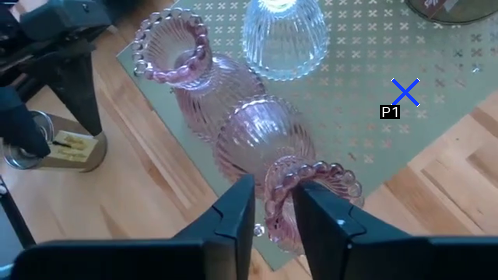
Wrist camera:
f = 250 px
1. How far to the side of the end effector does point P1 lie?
9.8 cm right.
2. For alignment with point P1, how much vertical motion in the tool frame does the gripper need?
Moving 2.4 cm up aligns it.
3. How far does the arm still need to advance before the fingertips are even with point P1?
About 8.5 cm, forward only.
